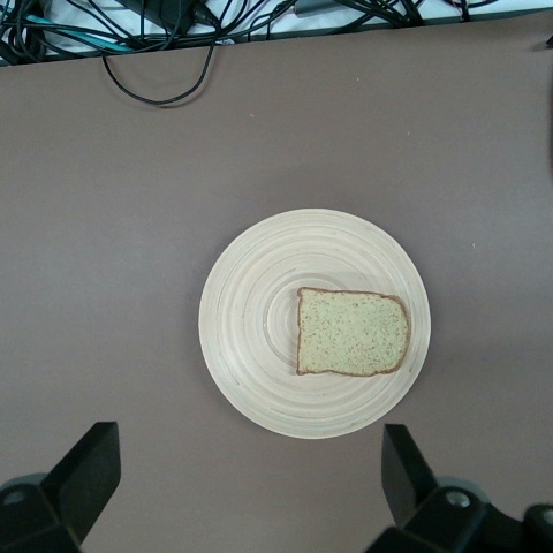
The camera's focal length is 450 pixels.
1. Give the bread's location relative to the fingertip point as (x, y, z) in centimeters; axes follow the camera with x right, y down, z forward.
(10.7, 0.6, 42.0)
